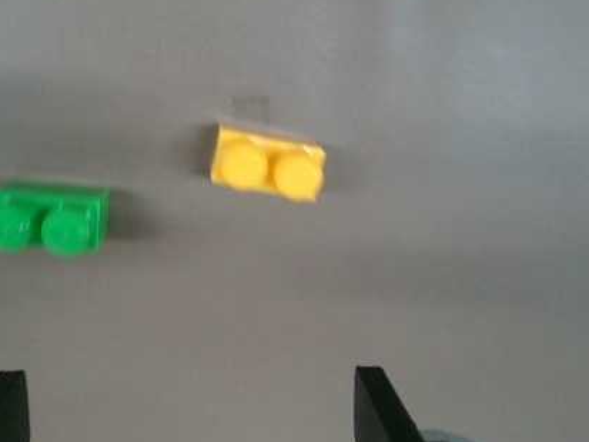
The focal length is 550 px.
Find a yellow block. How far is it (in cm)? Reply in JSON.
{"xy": [254, 163], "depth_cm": 31.3}
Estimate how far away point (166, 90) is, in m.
0.347
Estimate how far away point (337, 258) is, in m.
0.374
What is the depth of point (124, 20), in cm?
33.8
